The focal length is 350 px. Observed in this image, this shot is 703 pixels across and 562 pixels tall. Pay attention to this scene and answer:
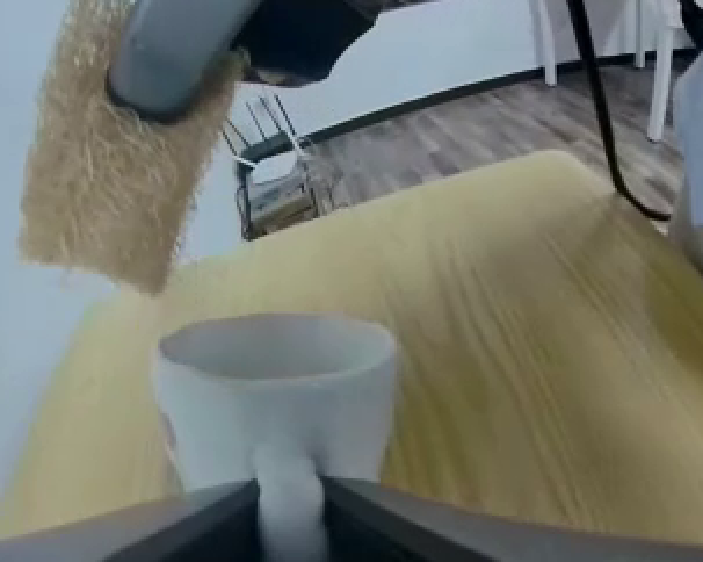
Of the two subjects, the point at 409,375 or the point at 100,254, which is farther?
the point at 409,375

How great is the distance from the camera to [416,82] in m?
1.972

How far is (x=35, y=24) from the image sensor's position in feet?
1.259

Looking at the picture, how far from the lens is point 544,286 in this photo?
226 millimetres

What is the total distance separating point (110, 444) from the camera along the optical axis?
22.7 cm

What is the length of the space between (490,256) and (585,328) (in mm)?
84

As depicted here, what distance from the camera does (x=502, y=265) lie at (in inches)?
9.76

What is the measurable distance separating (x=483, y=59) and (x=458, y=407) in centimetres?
225.6

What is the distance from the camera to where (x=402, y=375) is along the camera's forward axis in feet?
0.692

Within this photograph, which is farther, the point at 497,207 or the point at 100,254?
the point at 497,207

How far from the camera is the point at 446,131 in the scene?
174.9cm

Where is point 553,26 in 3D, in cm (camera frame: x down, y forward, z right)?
(-137.4, 163.5, 116.1)

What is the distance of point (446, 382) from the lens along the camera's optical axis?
0.657 feet

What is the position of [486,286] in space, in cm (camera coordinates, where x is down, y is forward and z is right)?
(0.4, 24.0, 9.2)

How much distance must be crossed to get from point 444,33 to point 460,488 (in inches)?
88.65

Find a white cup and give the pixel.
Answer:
[277,388]

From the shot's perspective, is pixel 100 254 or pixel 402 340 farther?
pixel 402 340

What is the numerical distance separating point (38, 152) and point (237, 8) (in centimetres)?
6.8
